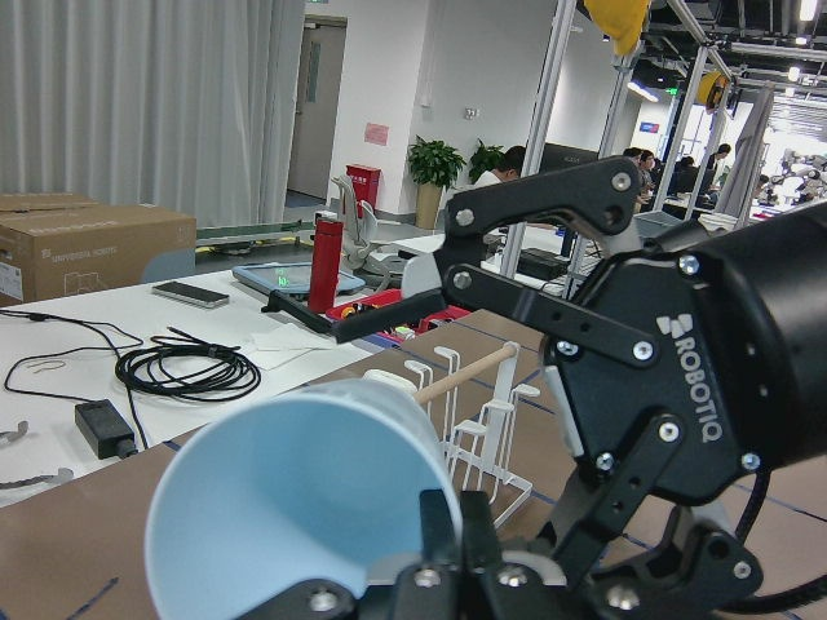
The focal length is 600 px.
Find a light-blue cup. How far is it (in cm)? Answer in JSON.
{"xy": [297, 490], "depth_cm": 20.2}
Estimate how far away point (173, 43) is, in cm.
368.0
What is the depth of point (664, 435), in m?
0.18
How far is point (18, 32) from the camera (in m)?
2.98
